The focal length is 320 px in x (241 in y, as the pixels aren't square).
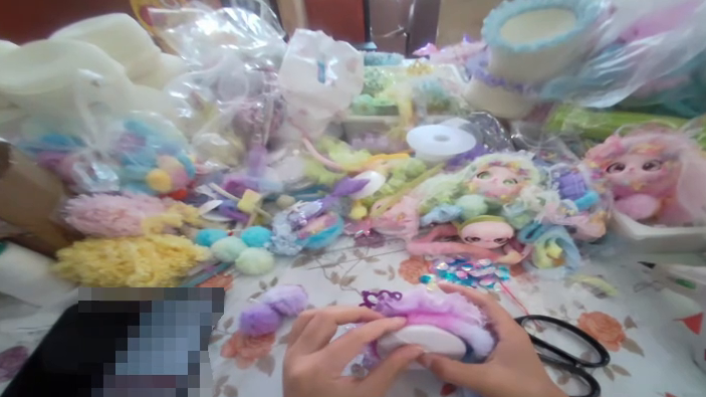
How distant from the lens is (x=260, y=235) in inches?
14.90

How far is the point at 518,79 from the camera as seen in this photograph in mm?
490

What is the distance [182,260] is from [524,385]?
352mm

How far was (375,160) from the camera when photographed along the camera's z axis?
0.447 metres

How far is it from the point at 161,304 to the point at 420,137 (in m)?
0.397

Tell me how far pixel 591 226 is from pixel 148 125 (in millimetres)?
525

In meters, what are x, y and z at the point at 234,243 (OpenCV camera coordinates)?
(-0.131, 0.069, 0.367)

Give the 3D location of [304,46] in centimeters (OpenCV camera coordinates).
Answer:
(-6.2, -27.7, 56.6)

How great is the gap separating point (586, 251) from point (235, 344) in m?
0.415

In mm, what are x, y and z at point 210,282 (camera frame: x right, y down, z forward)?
(-158, 124, 353)

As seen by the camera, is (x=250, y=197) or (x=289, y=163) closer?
(x=250, y=197)

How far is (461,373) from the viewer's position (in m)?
0.174

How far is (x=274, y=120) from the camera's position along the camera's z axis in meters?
0.550

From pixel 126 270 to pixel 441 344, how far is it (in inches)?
12.05

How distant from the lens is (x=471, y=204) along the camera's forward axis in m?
0.360

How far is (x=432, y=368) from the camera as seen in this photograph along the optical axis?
0.189 m

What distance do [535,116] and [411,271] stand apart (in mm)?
419

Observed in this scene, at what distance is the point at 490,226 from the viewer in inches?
13.53

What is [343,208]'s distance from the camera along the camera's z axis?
42.3 centimetres
